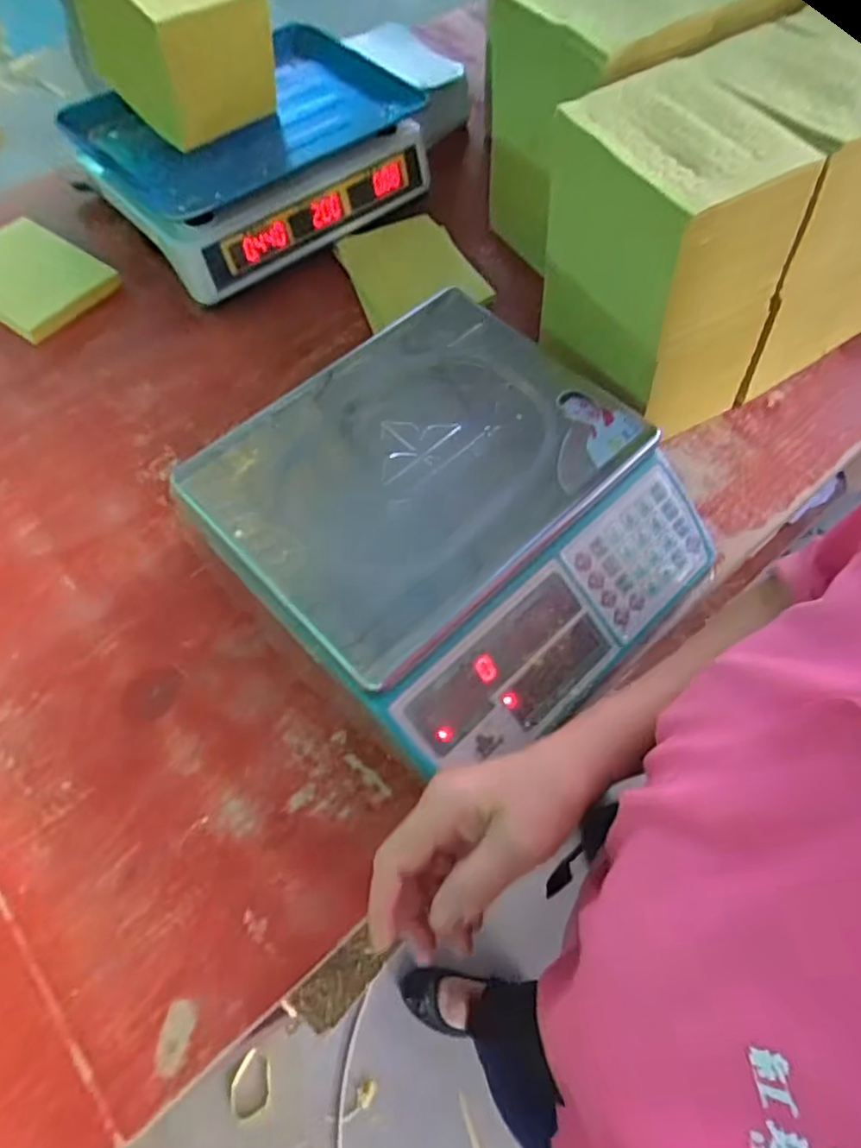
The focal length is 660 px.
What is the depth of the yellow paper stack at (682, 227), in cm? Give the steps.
Edge pixels: (714, 84), (603, 384)
Physical span: about 27.6 cm
Apparent span = sqrt((714 - 603)^2 + (384 - 84)^2) = 320 px
Distance = focal length * physical span / apparent span = 660 * 27.6 / 320 = 56.9 cm
